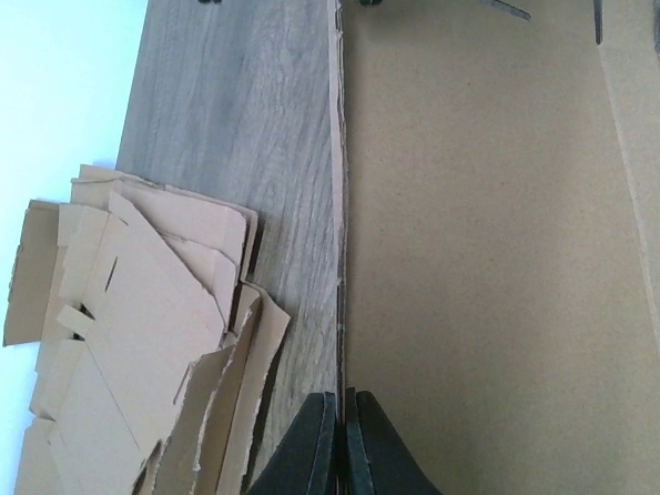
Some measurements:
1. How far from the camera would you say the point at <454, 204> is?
6.3 inches
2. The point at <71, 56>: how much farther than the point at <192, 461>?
9.6 inches
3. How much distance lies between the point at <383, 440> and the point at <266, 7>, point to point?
16.5 inches
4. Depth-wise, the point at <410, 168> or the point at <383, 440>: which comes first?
the point at <383, 440>
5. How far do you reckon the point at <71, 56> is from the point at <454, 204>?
22.8 inches
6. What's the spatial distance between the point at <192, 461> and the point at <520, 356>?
9.7 inches
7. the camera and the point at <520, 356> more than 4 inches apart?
yes
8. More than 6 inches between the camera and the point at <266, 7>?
yes
